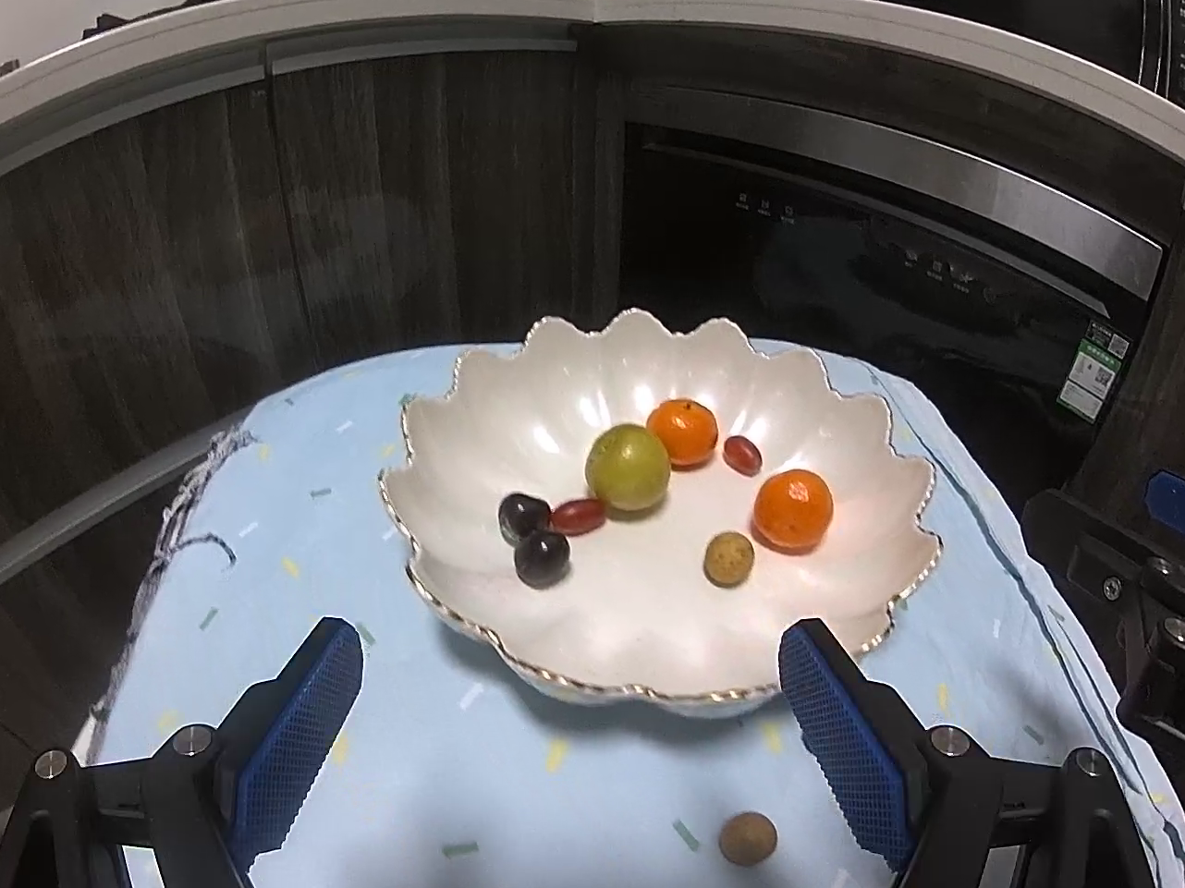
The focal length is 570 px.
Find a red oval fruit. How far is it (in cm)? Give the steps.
Pixel: (574, 517)
Edges: (549, 520), (605, 513)
Apparent span = sqrt((605 - 549)^2 + (520 - 513)^2) = 56 px
Actual span ≈ 3.1 cm
Distance from the camera = focal length * actual span / apparent span = 570 * 3.1 / 56 = 31.6 cm
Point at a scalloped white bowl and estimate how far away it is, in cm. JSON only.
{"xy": [635, 622], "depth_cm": 26.9}
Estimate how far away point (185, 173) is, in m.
0.347
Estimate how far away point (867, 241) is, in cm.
45.0
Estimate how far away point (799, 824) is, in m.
0.190
